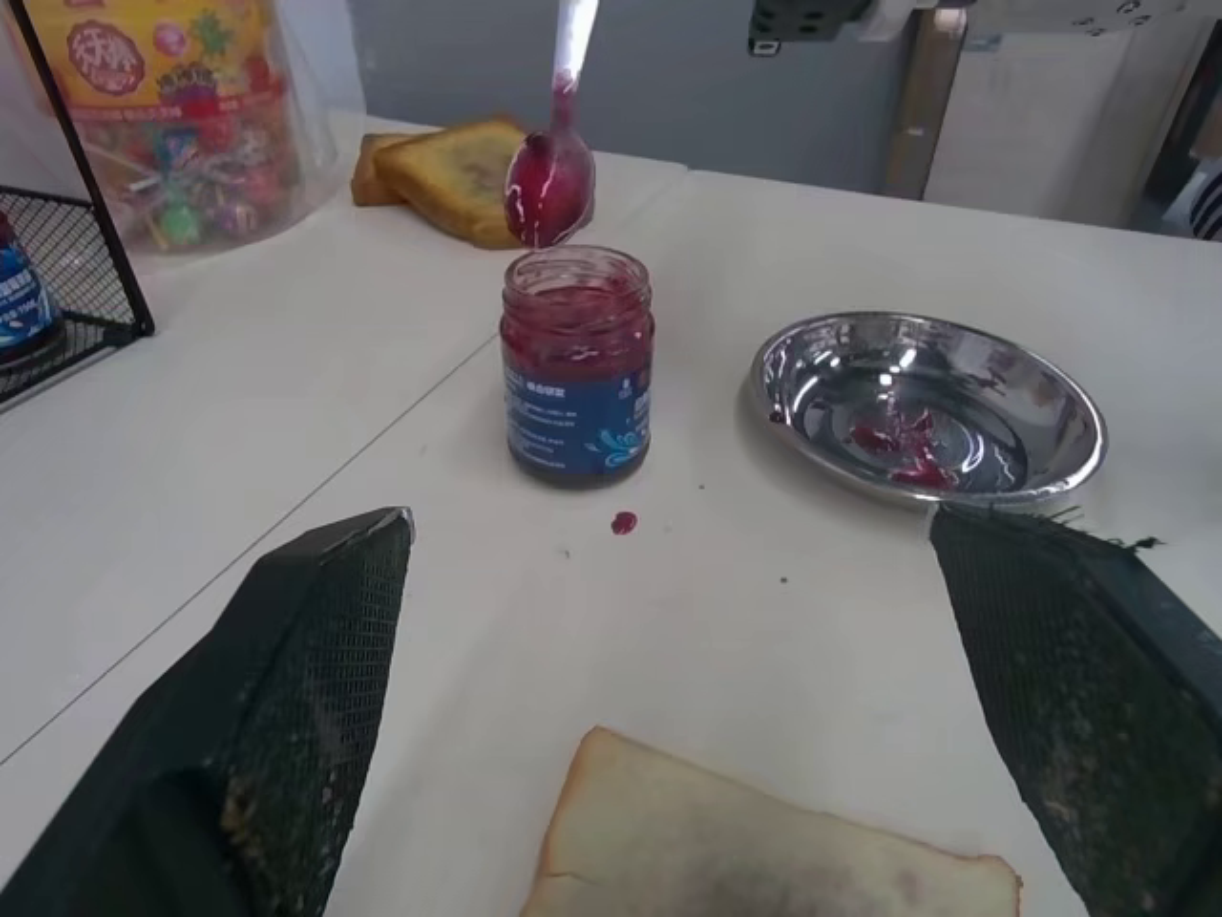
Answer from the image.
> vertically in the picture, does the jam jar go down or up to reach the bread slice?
down
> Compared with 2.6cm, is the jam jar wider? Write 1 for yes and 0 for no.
1
